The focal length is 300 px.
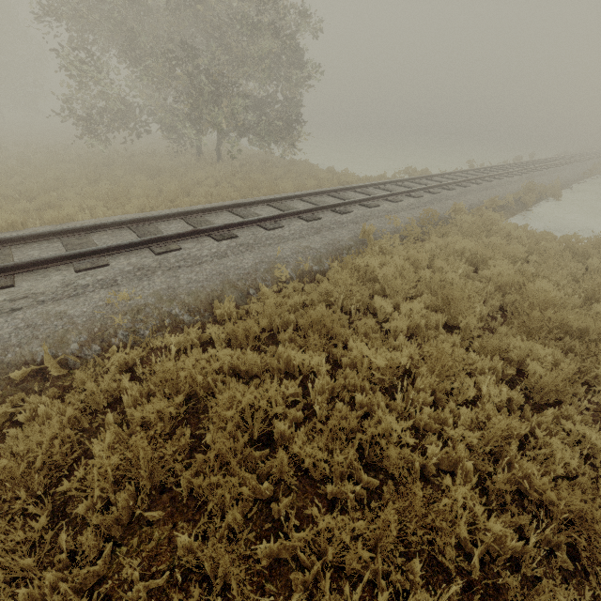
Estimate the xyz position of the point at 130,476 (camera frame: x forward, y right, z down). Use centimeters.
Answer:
(295, -166, 173)

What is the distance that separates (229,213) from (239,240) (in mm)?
2193

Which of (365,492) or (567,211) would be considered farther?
(567,211)

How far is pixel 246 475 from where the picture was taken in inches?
112

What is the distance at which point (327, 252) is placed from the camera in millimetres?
7328

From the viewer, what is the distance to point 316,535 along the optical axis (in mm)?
2590

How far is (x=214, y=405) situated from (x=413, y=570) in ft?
7.70

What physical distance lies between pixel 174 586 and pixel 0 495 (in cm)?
180

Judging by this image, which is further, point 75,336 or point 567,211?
point 567,211

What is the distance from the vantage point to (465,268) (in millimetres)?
7574

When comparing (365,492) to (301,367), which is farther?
(301,367)

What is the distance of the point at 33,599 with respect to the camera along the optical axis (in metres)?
2.22

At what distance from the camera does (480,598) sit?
251cm

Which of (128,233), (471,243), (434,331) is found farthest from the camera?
(471,243)

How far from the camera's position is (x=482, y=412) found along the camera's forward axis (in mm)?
3715

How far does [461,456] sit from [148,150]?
24.1 meters

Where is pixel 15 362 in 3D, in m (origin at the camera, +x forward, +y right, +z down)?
(3.98, -3.77, 0.83)

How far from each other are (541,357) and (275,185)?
42.2 ft

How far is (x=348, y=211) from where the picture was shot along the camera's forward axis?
9.49 m

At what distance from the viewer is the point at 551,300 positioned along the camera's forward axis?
5641 millimetres

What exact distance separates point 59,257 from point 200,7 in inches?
497

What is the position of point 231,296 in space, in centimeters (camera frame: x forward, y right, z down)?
(552, -127, -8)

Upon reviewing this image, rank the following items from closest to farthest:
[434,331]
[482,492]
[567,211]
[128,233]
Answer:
[482,492] < [434,331] < [128,233] < [567,211]
